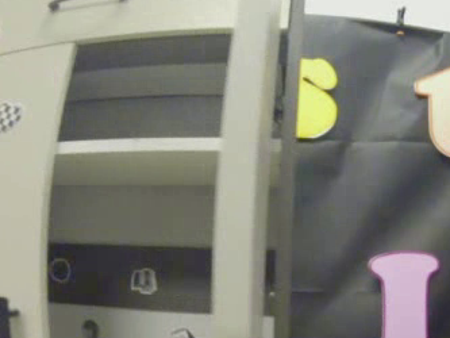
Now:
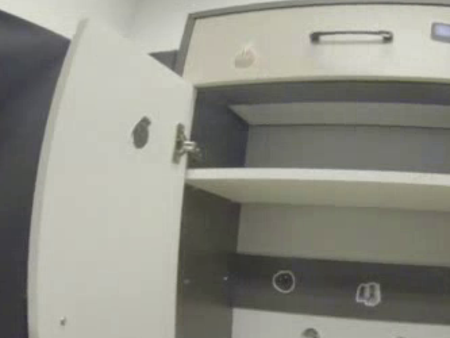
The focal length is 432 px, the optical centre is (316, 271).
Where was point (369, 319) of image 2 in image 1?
[148, 309]
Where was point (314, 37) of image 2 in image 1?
[53, 5]
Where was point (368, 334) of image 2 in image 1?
[148, 326]
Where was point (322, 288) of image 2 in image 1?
[96, 276]
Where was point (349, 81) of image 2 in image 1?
[73, 47]
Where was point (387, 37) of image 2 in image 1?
out of view
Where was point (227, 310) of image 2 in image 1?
hidden
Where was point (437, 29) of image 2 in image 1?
out of view
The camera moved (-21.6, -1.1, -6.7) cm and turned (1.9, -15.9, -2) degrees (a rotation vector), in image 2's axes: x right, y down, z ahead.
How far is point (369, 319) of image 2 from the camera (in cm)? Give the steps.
In image 1: (148, 309)
Lens distortion: too large to triangulate
Depth ≈ 90.5 cm
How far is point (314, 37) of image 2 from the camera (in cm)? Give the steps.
In image 1: (53, 5)
Lens distortion: too large to triangulate
Depth ≈ 55.2 cm
